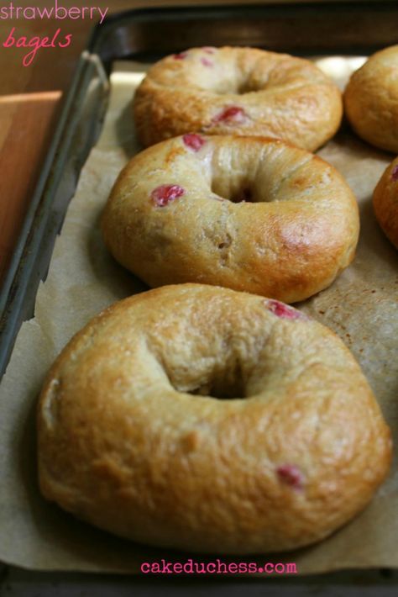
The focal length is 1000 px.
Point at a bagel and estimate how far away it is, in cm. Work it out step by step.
Location: (209, 423)
Endpoints: (40, 405), (388, 443)
Apparent span = sqrt((388 - 40)^2 + (443 - 405)^2) = 350 px
Real span ≈ 10.5 cm
Depth = focal length * real span / apparent span = 1000 * 10.5 / 350 = 30.0 cm
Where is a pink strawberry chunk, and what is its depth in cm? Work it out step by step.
Location: (284, 310)
Endpoints: (266, 303), (304, 318)
Apparent span = sqrt((304 - 266)^2 + (318 - 303)^2) = 41 px
Real span ≈ 1.4 cm
Depth = focal length * real span / apparent span = 1000 * 1.4 / 41 = 34.1 cm
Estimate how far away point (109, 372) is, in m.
0.31
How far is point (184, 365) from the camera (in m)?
0.33
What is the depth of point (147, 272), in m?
0.38
